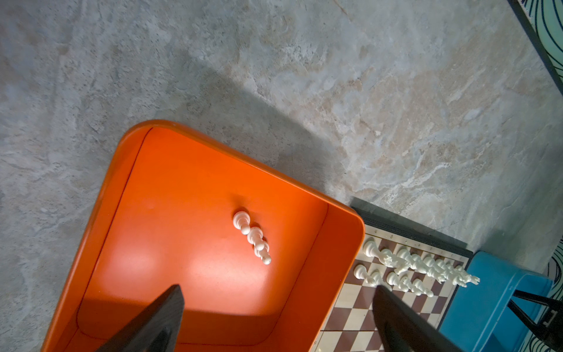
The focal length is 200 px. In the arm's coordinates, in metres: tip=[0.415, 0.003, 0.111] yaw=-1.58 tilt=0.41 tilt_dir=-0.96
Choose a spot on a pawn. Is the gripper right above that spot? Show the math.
Pawn: at (241, 219)
Spot straight below the gripper: (241, 218)
Gap right in the picture ~ 0.000 m
Gap up in the picture ~ -0.001 m
Picture right, in the arm's axes = (cos(yaw), sin(yaw)) = (cos(-1.58), sin(-1.58)) = (-0.009, -1.000)
Picture up, in the arm's axes = (-sin(yaw), cos(yaw)) = (1.000, -0.009)
Move = gap right * picture right + gap up * picture up = 0.000 * (-0.009, -1.000) + (-0.001) * (1.000, -0.009) = (-0.001, 0.000) m
Goal = tip + move = (0.415, 0.003) + (-0.001, 0.000) = (0.414, 0.003) m
Distance to move = sqrt((-0.001)**2 + 0.000**2) = 0.001 m
Lined up (within 0.02 m)? 0.001 < 0.02, so yes
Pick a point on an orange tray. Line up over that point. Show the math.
Orange tray: at (161, 237)
Spot straight below the gripper: (241, 218)
Gap right in the picture ~ -0.066 m
Gap up in the picture ~ -0.010 m
Picture right, in the arm's axes = (cos(yaw), sin(yaw)) = (cos(-1.58), sin(-1.58)) = (-0.009, -1.000)
Picture up, in the arm's axes = (-sin(yaw), cos(yaw)) = (1.000, -0.009)
Move = gap right * picture right + gap up * picture up = -0.066 * (-0.009, -1.000) + (-0.010) * (1.000, -0.009) = (-0.009, 0.066) m
Goal = tip + move = (0.415, 0.003) + (-0.009, 0.066) = (0.406, 0.069) m
Distance to move = sqrt((-0.009)**2 + 0.066**2) = 0.067 m
Lined up to begin with (within 0.02 m)? 0.067 >= 0.02, so no
